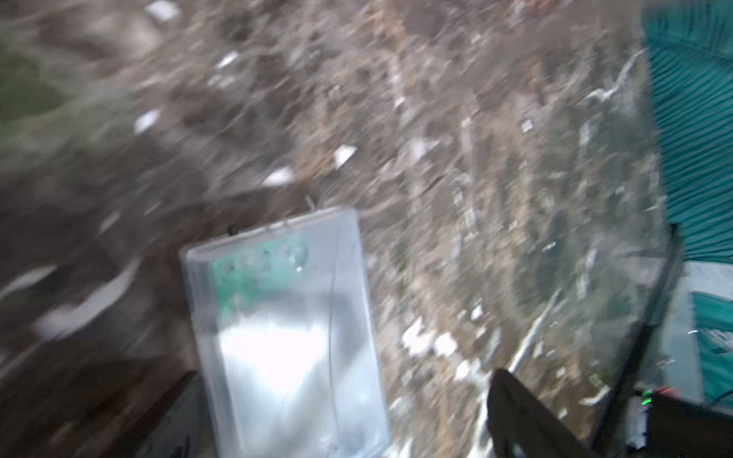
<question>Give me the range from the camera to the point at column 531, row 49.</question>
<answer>22.6 centimetres</answer>
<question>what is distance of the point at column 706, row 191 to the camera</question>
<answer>48.6 centimetres</answer>
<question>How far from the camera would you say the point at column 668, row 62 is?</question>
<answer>45.3 centimetres</answer>
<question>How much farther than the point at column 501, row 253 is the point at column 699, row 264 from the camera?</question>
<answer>32.1 centimetres</answer>
